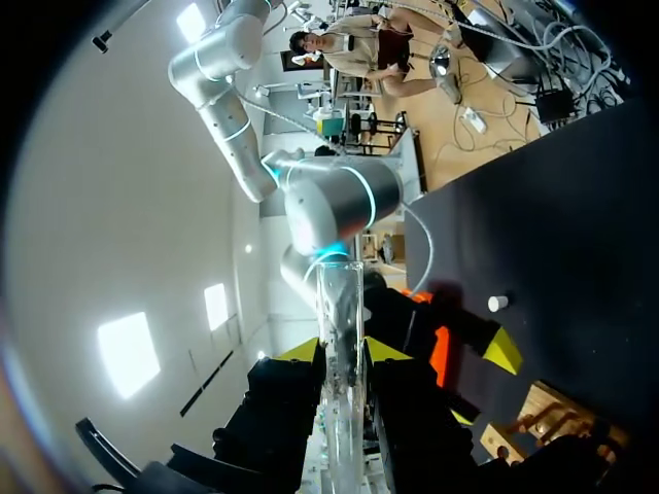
Point (429, 79) and point (180, 193): how much farther off is the second one?
Answer:
0.96 m
Point (175, 148) and point (272, 281): how much farther off is the second one?
Answer:
3.35 m
Point (504, 151) and point (202, 321): how much farther off is the second one?
Answer:
1.50 m
How far into the scene is point (198, 412), counting from the camera?
Answer:
1.68 m
Point (198, 412) to point (175, 148), how far?
Answer:
3.10 m
